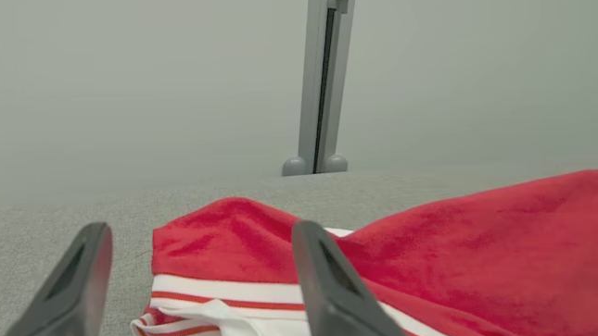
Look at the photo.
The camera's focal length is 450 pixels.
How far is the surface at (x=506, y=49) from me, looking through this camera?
81.1 centimeters from the camera.

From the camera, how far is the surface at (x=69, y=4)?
Its depth is about 60.7 centimeters.

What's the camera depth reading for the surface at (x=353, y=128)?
Maybe 81.0 centimeters.

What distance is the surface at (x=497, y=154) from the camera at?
The depth is 90.0 centimeters.

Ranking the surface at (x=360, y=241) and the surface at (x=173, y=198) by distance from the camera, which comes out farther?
The surface at (x=173, y=198) is further away.

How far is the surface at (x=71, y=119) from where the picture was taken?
Depth: 67.2 centimeters.

